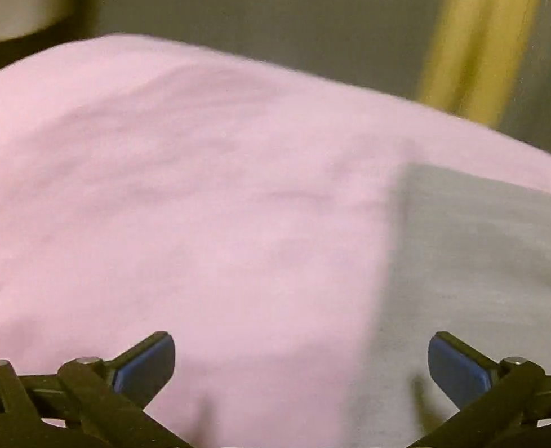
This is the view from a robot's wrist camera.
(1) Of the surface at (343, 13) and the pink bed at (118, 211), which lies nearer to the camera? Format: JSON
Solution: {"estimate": "pink bed at (118, 211)"}
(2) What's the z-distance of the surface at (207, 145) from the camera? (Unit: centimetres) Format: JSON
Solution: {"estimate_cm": 37.3}
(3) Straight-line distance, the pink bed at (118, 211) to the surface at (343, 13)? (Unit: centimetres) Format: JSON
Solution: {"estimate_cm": 97.7}
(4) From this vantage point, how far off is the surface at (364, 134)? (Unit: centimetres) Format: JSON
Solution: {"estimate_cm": 41.4}
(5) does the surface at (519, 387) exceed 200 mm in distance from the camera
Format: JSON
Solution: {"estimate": false}
